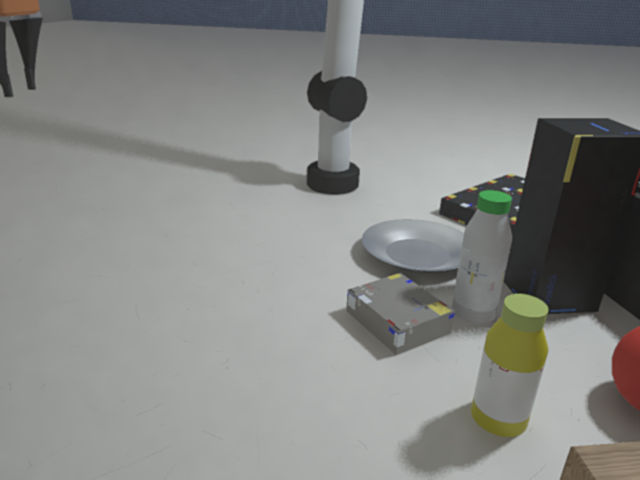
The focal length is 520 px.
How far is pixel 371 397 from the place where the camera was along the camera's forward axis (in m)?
0.438

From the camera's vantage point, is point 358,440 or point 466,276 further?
point 466,276

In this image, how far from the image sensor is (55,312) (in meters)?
0.534

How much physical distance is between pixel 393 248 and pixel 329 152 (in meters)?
0.235

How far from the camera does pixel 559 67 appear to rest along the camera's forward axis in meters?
2.316

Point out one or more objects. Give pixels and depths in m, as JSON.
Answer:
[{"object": "bottle", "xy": [483, 259], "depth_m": 0.506}, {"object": "box", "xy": [573, 211], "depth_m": 0.503}]

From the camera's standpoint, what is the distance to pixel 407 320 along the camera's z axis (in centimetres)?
49.1

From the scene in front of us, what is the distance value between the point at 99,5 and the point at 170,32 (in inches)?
38.01

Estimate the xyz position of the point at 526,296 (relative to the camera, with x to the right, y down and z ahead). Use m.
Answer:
(0.153, 0.042, 0.387)

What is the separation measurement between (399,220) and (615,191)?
0.282 m

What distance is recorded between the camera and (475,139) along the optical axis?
1.185 metres

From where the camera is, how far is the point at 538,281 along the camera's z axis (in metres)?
0.537

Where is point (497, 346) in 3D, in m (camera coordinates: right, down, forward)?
(0.129, 0.078, 0.380)

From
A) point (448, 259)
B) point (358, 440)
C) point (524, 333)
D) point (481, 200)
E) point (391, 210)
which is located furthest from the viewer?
point (391, 210)

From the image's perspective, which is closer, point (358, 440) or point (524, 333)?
point (524, 333)

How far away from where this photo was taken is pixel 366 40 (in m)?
3.146

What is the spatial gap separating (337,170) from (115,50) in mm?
1971

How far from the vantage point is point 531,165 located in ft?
1.789
